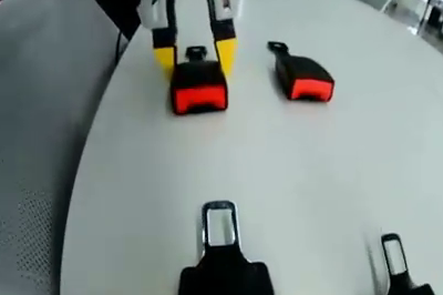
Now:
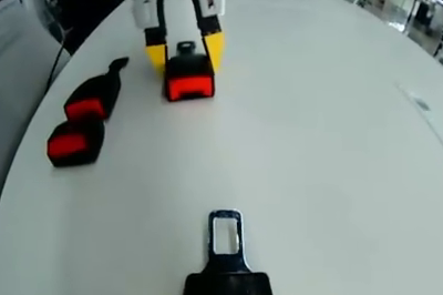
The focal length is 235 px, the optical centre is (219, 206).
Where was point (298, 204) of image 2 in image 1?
[417, 211]
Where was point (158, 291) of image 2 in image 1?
out of view
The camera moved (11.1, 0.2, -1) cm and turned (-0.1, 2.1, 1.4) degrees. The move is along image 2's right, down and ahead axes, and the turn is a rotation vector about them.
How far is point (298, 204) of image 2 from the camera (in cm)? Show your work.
Match in image 1: (417, 211)
Lens distortion: too large to triangulate
Estimated depth: about 17.1 cm
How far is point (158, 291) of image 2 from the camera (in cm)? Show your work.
Match in image 1: out of view, so can't triangulate
Estimated depth: about 14.1 cm
